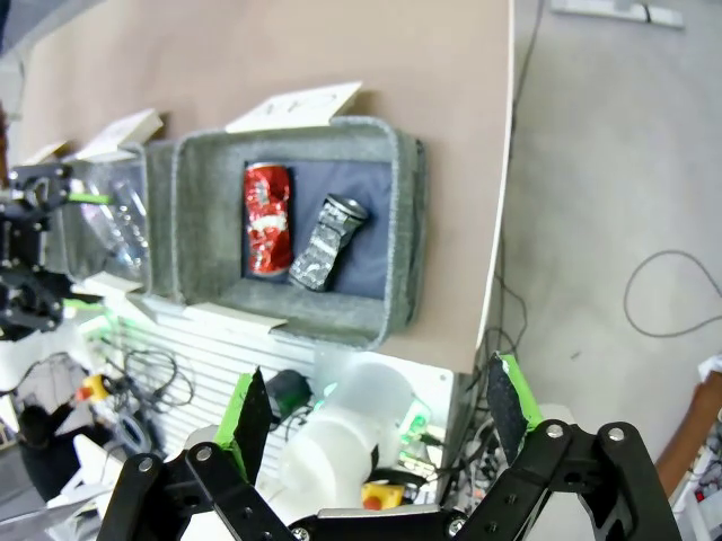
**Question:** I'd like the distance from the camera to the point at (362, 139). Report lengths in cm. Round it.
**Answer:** 40 centimetres

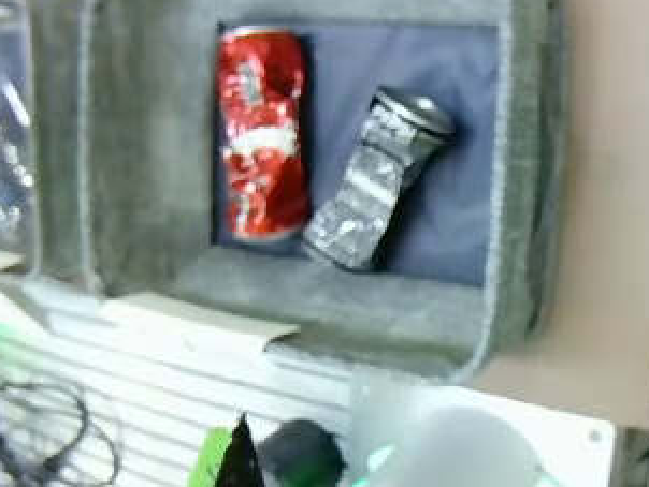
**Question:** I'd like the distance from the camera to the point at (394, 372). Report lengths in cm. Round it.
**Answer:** 39 centimetres

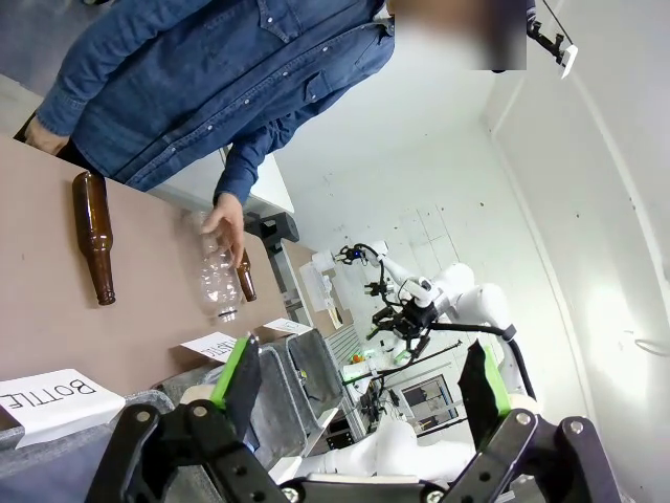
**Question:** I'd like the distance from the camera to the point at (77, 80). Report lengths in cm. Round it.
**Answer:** 39 centimetres

